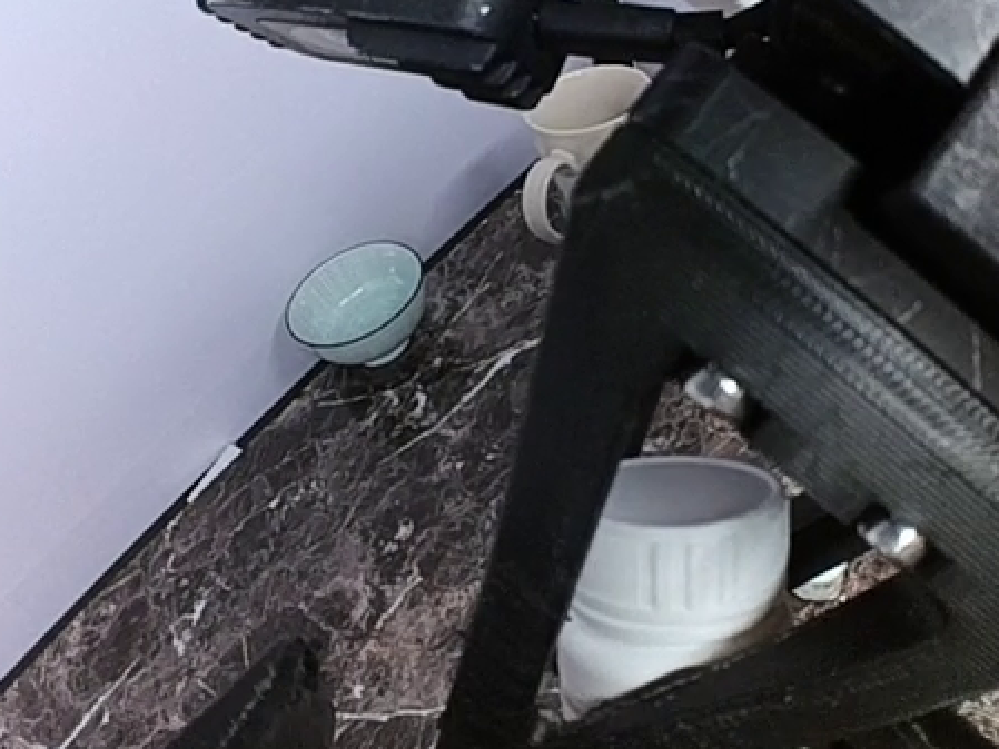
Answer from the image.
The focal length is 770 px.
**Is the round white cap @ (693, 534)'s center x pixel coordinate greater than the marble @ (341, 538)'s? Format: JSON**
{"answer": "yes"}

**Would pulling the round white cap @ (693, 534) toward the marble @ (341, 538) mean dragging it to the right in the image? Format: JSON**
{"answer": "no"}

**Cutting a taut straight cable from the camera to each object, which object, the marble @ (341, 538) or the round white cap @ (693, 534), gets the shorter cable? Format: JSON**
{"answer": "the round white cap"}

